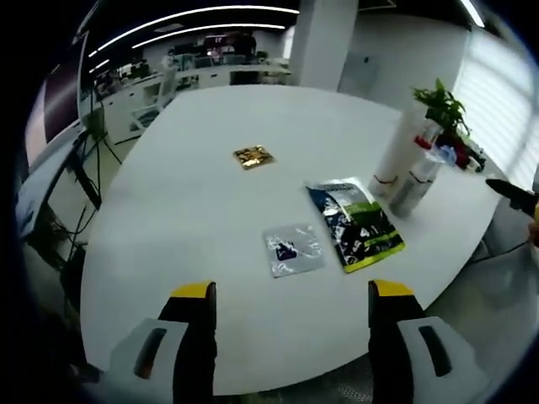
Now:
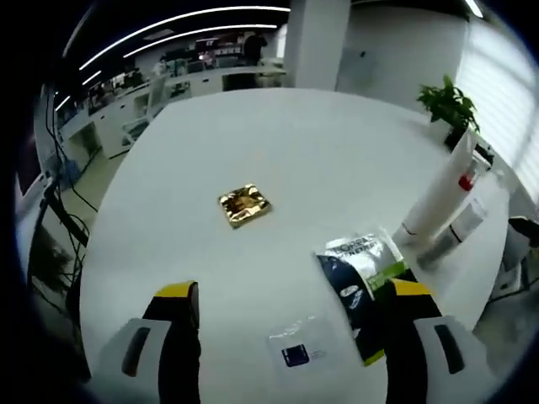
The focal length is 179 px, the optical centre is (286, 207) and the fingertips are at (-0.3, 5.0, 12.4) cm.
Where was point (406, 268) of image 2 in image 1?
[378, 207]
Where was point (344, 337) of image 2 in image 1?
[326, 246]
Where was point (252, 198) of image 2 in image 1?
[260, 153]
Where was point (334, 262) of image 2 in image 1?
[319, 193]
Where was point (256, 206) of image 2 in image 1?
[263, 158]
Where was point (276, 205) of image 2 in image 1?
[279, 159]
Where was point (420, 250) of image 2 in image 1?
[391, 198]
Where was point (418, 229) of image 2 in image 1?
[385, 178]
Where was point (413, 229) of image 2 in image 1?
[381, 178]
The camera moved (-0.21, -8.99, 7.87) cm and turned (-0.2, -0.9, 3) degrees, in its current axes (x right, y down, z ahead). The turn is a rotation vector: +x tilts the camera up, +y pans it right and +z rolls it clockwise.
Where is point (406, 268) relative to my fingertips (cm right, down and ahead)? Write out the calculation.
Same point in image 1: (378, 207)
Lens distortion: too large to triangulate
Depth ≈ 19.3 cm
Right of the camera ≈ 16.2 cm
Down from the camera ≈ 8.3 cm
Offset = (right, down, depth) − fingertips = (16.2, 8.3, 19.3) − (-0.3, 5.0, 12.4) = (16.5, 3.3, 6.9) cm
Is that point where the fingertips would close? no
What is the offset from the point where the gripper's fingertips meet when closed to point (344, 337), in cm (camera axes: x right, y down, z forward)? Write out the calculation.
Same point in image 1: (326, 246)
Lens distortion: too large to triangulate
Depth ≈ 14.1 cm
Right of the camera ≈ 5.9 cm
Down from the camera ≈ 13.5 cm
Offset = (right, down, depth) − fingertips = (5.9, 13.5, 14.1) − (-0.3, 5.0, 12.4) = (6.2, 8.5, 1.7) cm
Is that point where the fingertips would close? no
